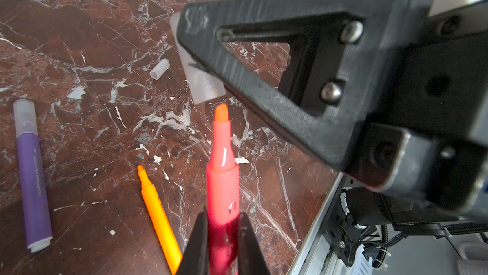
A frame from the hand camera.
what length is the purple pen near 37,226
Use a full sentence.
The length of the purple pen near 37,226 is about 0.136 m.
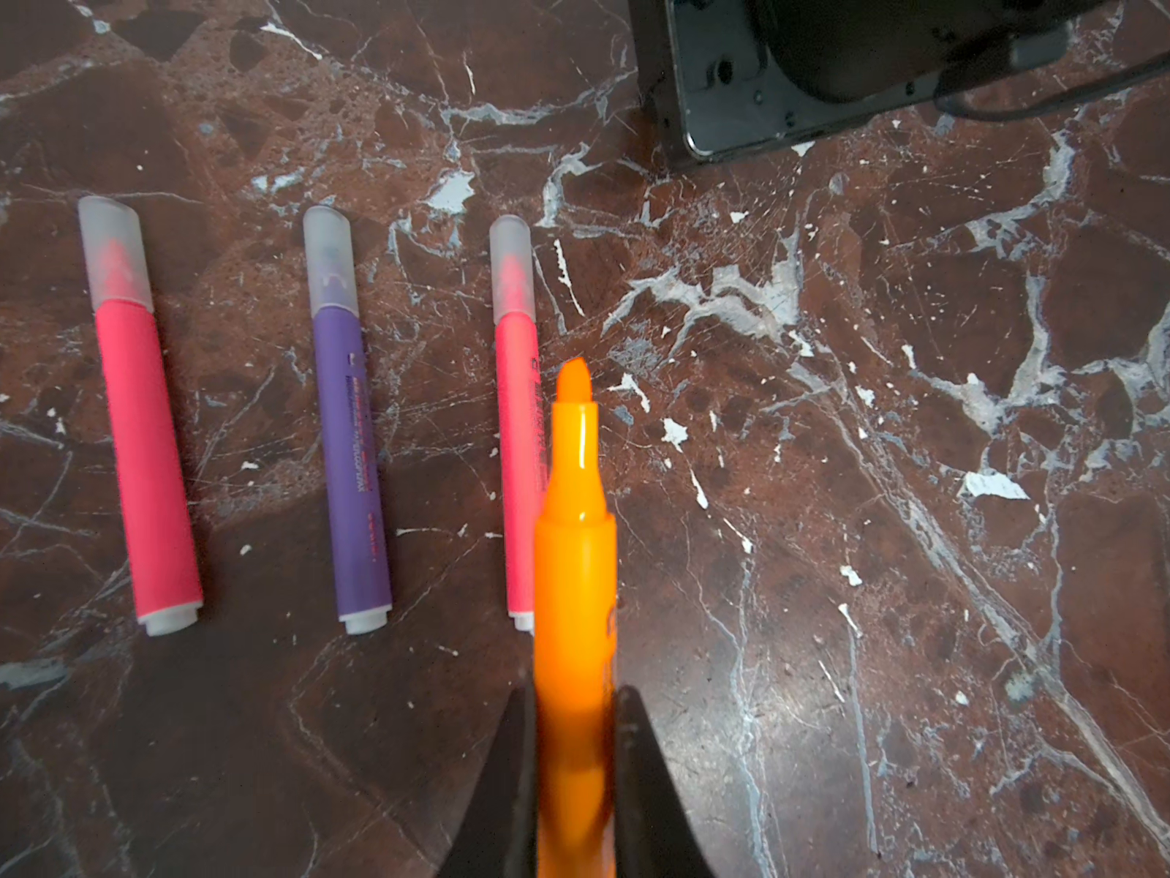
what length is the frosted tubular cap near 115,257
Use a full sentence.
The length of the frosted tubular cap near 115,257 is about 0.036 m.
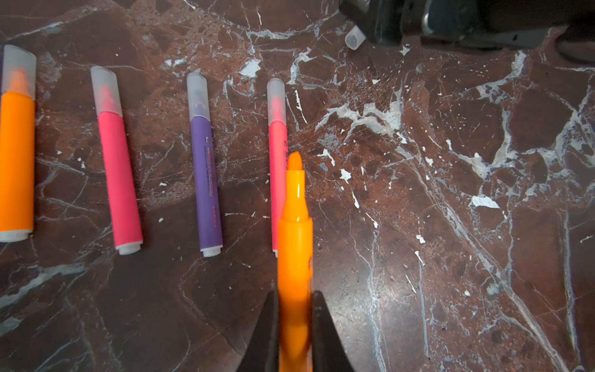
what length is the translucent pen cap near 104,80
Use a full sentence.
The length of the translucent pen cap near 104,80 is about 0.036 m.
